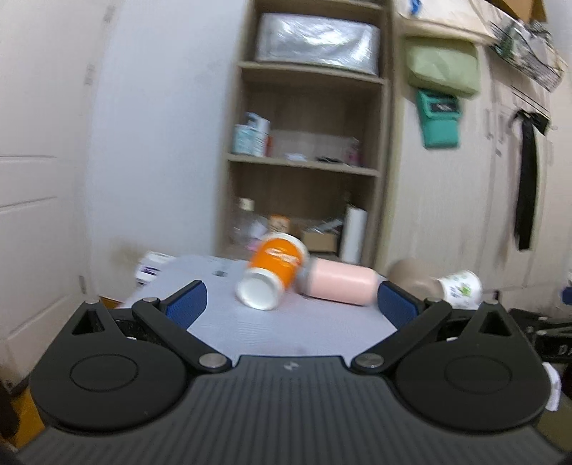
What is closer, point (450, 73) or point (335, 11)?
point (450, 73)

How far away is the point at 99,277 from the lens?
1246 millimetres

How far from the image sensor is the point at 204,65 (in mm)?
1069

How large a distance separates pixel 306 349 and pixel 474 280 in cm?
33.5

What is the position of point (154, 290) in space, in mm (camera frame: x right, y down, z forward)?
(-210, 107, 367)

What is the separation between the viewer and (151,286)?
0.382 m

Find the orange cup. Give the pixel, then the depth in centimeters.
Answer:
[273,271], 37.1 centimeters

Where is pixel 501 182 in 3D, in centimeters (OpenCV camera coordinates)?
(76.5, -14.1, 73.4)

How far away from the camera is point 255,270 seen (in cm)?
36.5

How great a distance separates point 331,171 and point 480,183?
593 mm

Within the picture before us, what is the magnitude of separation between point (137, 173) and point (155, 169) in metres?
0.108

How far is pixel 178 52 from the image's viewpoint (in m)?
1.051

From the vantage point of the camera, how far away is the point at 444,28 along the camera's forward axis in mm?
515

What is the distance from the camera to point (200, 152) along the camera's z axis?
45.02 inches

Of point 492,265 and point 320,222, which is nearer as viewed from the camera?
point 492,265

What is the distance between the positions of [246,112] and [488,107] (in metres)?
0.918

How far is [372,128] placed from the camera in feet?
2.861
